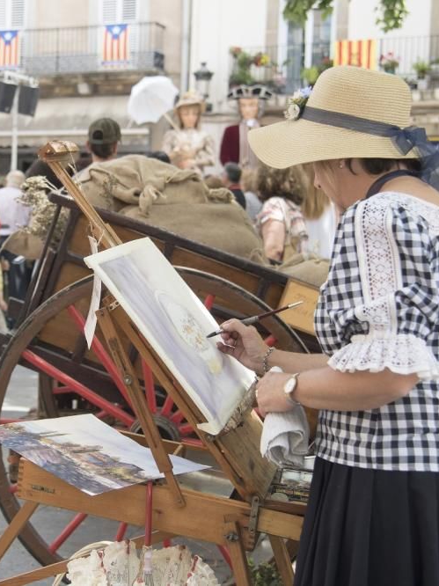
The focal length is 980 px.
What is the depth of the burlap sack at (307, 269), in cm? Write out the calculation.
Edges: (283, 262), (327, 278)
True span ≈ 19.0 cm
Apparent span = √((327 - 283)² + (278 - 262)²) = 47 px
Depth = focal length × true span / apparent span = 980 × 19.0 / 47 = 396.2 cm
